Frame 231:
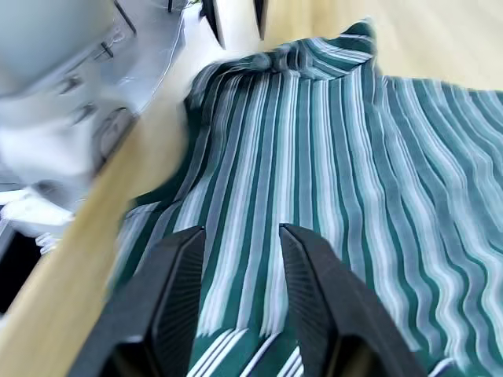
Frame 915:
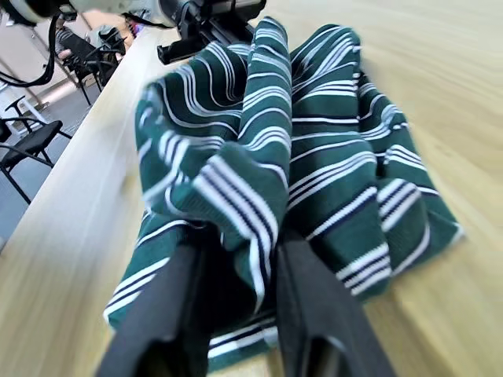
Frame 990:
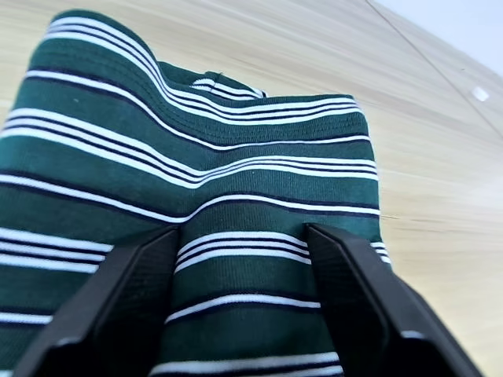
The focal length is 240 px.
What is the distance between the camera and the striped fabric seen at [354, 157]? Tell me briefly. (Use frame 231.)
23.0 centimetres.

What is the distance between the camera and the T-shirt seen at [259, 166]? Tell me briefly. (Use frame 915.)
Approximately 8.7 centimetres.

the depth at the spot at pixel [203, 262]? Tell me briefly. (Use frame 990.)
Looks like 8.7 centimetres.

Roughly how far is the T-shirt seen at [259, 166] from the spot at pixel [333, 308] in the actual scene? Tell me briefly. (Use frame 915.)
5.2 centimetres or so.

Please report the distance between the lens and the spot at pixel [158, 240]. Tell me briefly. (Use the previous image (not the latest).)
Estimated at 9.7 centimetres.

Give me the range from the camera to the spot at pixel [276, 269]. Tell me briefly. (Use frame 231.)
Roughly 17.1 centimetres.

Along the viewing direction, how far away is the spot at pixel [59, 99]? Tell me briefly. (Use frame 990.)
8.6 centimetres.

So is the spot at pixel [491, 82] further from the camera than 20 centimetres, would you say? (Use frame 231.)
Yes

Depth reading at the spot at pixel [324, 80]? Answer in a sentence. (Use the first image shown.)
It's roughly 29.5 centimetres from the lens.

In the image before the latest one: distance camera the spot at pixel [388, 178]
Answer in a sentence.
The depth is 10.8 centimetres.

